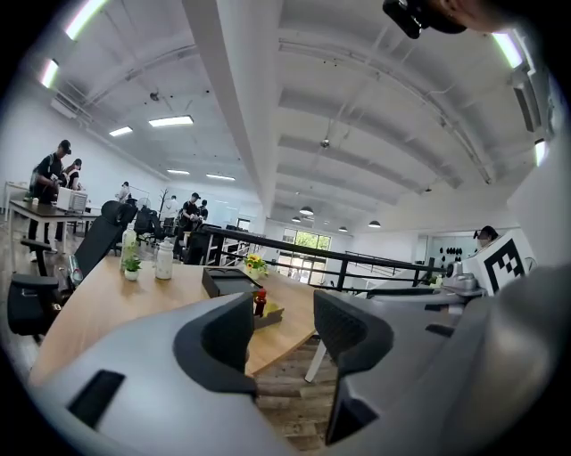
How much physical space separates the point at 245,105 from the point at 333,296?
170.5 centimetres

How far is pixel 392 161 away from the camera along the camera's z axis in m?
3.095

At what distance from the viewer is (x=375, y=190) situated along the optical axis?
480.1 cm

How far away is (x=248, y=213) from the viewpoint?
18.438 feet

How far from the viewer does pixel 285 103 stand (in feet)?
6.706

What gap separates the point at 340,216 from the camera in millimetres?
6447

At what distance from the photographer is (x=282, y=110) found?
2.380m

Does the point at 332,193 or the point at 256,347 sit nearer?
the point at 256,347

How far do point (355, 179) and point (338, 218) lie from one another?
2387 mm

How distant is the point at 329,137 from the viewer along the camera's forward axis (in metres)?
2.921

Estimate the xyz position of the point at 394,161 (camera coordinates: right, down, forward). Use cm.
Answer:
(314.8, -194.7, 305.8)

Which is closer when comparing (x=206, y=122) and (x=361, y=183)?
(x=206, y=122)

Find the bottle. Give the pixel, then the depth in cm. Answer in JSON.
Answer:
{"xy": [260, 300], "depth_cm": 43.8}

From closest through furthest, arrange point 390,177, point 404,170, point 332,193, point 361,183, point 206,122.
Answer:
point 206,122, point 404,170, point 390,177, point 361,183, point 332,193

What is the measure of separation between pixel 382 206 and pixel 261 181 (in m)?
5.709

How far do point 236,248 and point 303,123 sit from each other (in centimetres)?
320.3

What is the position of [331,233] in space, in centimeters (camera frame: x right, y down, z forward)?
(223.5, 27.5, 649.8)

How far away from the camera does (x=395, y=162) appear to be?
10.101ft
